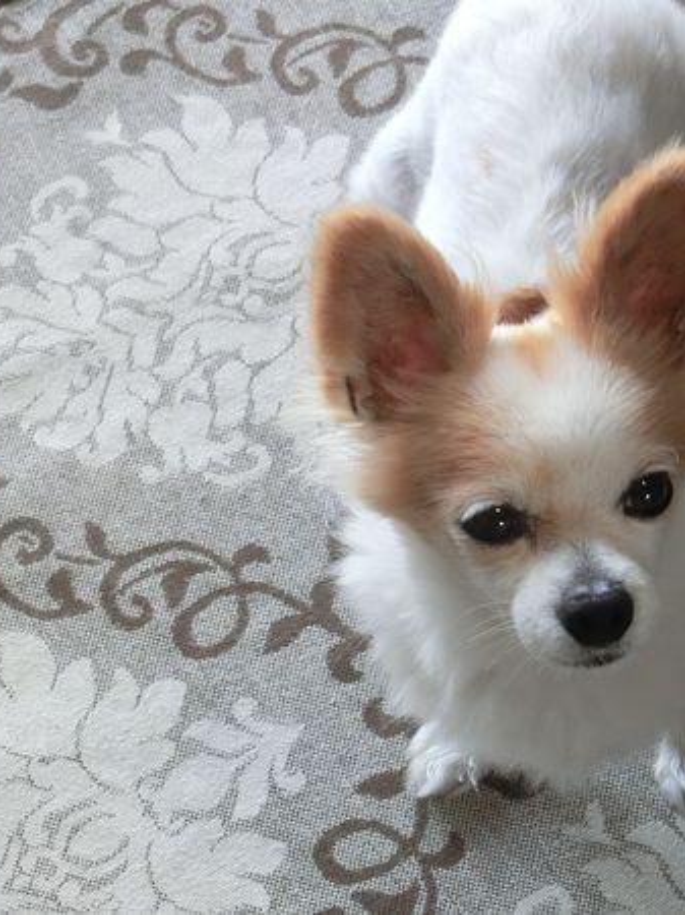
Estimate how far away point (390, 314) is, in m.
0.941
